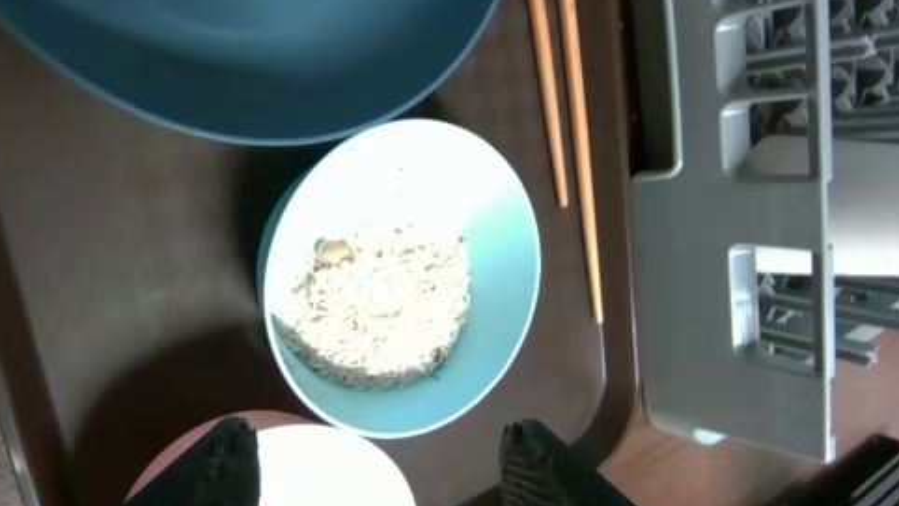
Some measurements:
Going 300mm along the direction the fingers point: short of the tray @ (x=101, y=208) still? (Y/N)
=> N
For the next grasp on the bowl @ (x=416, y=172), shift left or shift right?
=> right
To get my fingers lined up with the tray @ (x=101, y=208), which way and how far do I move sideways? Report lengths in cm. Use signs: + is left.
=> +9.8
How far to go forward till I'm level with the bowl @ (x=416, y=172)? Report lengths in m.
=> 0.169
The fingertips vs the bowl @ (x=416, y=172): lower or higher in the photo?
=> lower
